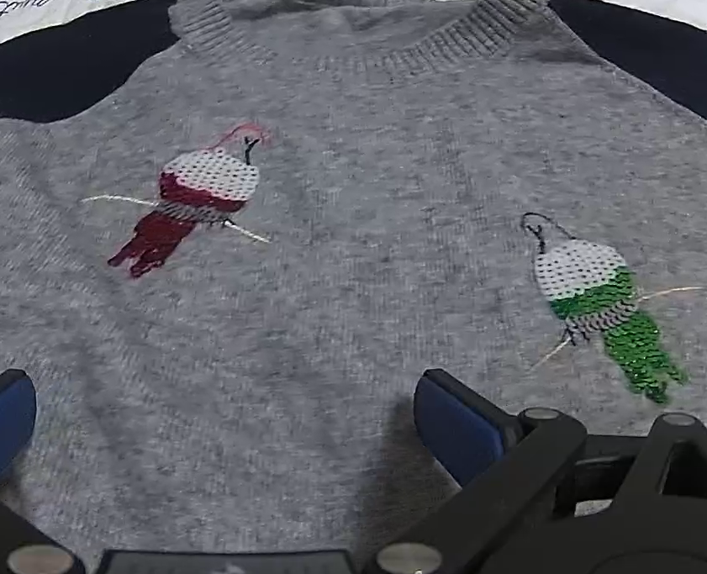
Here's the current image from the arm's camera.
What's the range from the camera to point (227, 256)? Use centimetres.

20.6 centimetres

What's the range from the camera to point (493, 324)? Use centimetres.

19.5 centimetres

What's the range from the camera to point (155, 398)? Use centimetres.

16.1 centimetres

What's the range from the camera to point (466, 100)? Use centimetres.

26.5 centimetres

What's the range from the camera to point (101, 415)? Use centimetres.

15.6 centimetres

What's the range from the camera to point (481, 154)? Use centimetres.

24.0 centimetres

